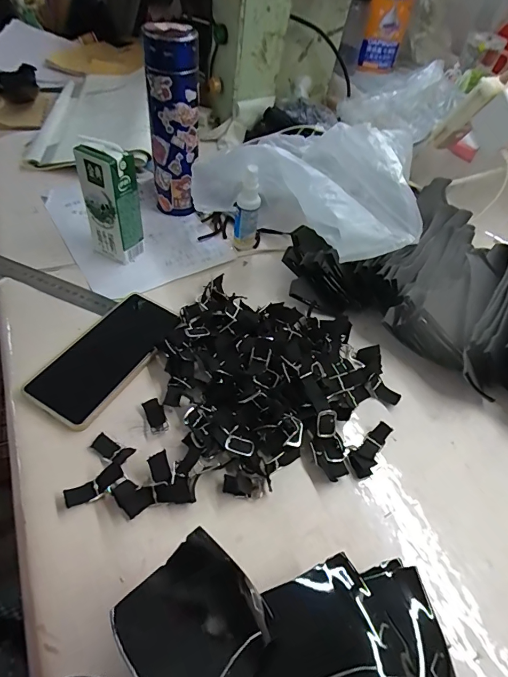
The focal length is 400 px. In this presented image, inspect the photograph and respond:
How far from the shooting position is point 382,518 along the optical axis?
347 millimetres

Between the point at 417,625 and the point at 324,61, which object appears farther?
the point at 324,61

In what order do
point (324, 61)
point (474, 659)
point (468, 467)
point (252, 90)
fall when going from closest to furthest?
point (474, 659) < point (468, 467) < point (252, 90) < point (324, 61)

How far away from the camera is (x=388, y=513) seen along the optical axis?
1.151 ft

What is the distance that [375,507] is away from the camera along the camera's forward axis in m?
0.352

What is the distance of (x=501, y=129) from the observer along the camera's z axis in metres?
0.582

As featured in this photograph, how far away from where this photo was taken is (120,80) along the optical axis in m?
0.764

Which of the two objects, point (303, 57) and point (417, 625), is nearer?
point (417, 625)

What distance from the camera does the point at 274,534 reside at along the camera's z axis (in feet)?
1.081

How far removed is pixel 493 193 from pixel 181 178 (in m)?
0.469

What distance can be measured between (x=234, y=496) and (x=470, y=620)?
0.202 m

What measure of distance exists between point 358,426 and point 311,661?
0.207m

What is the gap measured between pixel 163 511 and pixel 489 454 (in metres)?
0.318

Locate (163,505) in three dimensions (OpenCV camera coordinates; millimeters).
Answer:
(-75, 139, 334)

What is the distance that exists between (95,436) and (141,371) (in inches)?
3.06

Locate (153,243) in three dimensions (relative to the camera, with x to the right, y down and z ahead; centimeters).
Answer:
(-13.7, -13.1, 54.9)

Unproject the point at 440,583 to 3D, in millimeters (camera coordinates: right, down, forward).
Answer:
(148, 195, 318)

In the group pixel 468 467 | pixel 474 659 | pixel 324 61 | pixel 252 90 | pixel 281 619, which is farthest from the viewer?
pixel 324 61

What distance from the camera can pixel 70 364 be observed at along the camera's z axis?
40.3 centimetres

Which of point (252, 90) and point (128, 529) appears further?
point (252, 90)

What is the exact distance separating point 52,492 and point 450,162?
2.657ft

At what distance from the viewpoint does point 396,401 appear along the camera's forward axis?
1.379 ft

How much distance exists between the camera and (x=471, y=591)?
31.7 cm
